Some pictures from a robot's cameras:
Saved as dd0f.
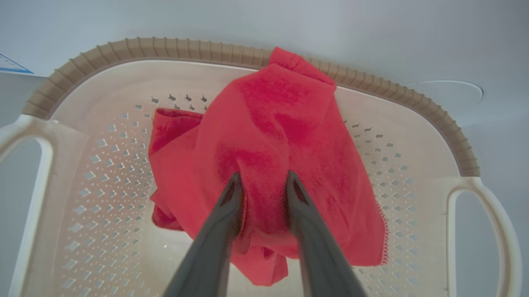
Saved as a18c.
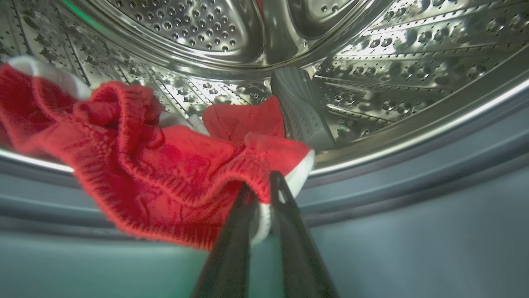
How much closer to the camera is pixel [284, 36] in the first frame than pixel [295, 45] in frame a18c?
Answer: 0.20 metres.
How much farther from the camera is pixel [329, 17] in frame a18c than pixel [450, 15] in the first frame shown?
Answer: 0.20 metres.
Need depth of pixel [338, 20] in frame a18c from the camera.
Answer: 0.30 metres.
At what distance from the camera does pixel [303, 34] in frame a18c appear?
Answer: 0.32 metres.
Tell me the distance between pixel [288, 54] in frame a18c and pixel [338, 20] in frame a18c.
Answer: 0.09 metres.
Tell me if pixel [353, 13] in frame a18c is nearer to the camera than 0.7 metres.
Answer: Yes.
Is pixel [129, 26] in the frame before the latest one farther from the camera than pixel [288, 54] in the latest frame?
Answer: No.
